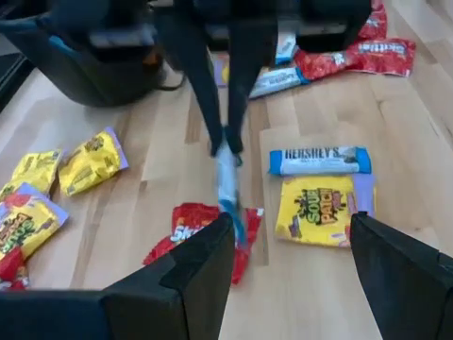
**Question:** Which side should I shove the red packet near (386, 55) from, right or left, so it slides out of the frame across the closer side edge?
**Answer:** Left.

**Question:** Which side edge, right or left, could the red packet near (386, 55) reach only after the longer sideways trip?
**Answer:** Left.

